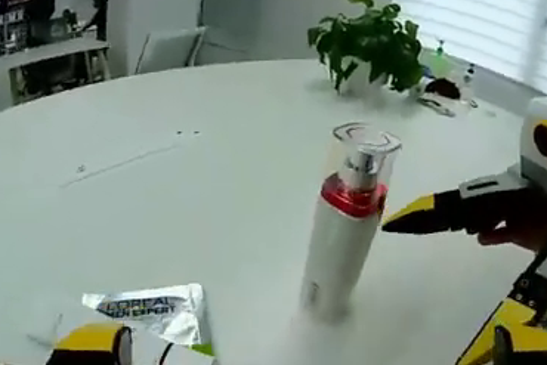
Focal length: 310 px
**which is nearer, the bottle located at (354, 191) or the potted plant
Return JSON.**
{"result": "bottle"}

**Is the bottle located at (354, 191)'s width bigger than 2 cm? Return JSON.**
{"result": true}

